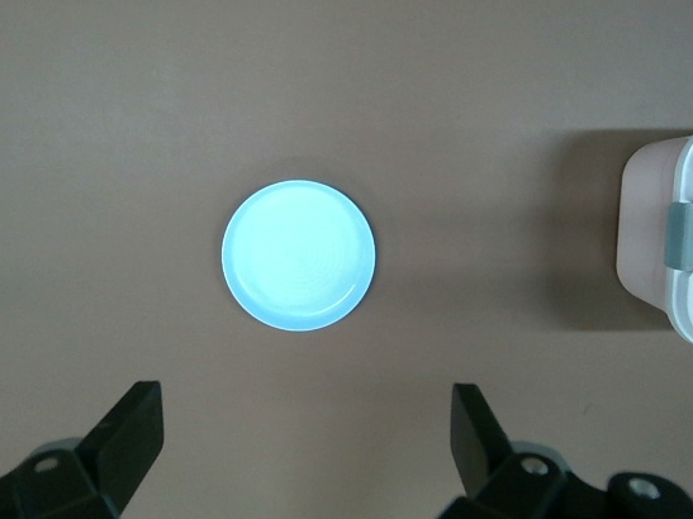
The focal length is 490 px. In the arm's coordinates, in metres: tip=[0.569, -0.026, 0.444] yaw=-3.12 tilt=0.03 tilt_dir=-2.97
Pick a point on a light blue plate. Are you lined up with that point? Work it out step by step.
Light blue plate: pixel (298, 255)
Spot straight below the gripper: (318, 246)
Offset right in the image ≈ -0.025 m
Offset up in the image ≈ -0.010 m
Image right, in the arm's axes = (cos(yaw), sin(yaw)) = (cos(-3.12), sin(-3.12)) = (-1.000, -0.022)
Image up, in the arm's axes = (-sin(yaw), cos(yaw)) = (0.022, -1.000)
Move = offset right * image right + offset up * image up = -0.025 * (-1.000, -0.022) + (-0.010) * (0.022, -1.000) = (0.025, 0.011) m
Target = tip + move = (0.569, -0.026) + (0.025, 0.011) = (0.594, -0.015) m
Length of the move = sqrt(0.025^2 + 0.011^2) = 0.027 m
Lined up (within 0.02 m)? 0.027 >= 0.02, so no
